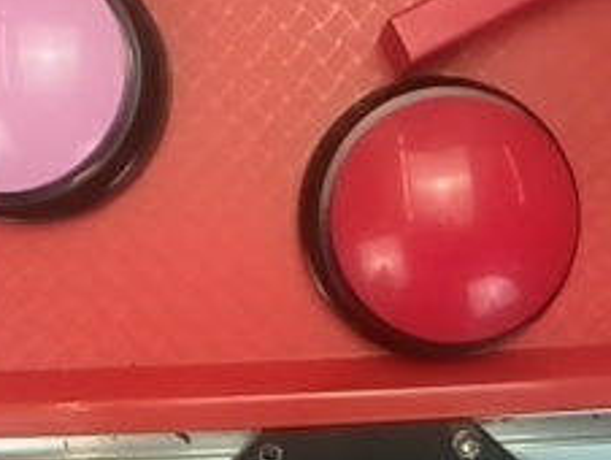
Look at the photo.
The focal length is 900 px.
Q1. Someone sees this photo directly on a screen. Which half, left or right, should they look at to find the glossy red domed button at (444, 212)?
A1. Right

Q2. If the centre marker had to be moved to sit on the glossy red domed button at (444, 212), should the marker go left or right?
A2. Right

